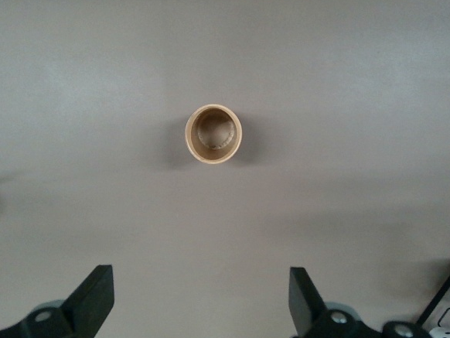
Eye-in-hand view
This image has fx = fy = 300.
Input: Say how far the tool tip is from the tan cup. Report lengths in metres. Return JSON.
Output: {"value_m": 0.378}
